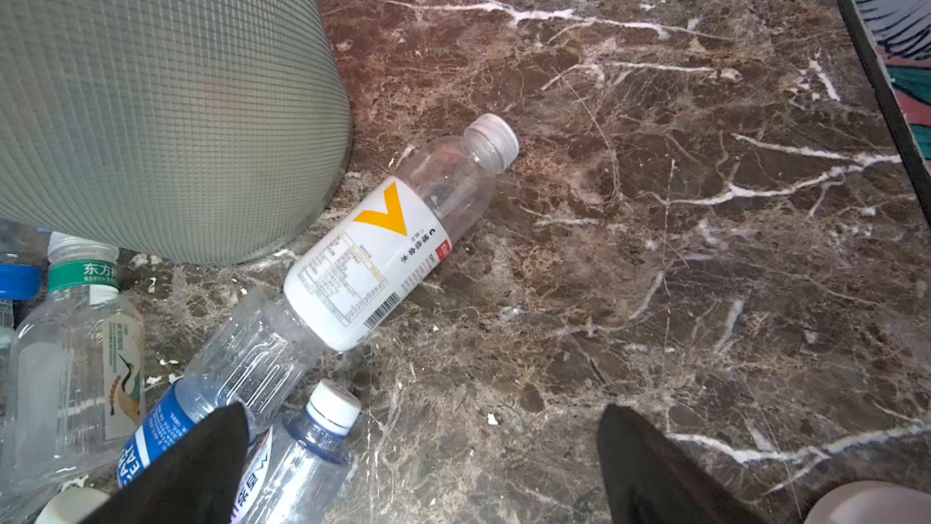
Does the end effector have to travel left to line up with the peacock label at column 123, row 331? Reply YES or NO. YES
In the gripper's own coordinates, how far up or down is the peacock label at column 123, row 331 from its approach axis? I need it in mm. Move 102 mm down.
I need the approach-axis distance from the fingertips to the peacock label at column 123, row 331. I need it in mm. 143 mm in the pointing direction.
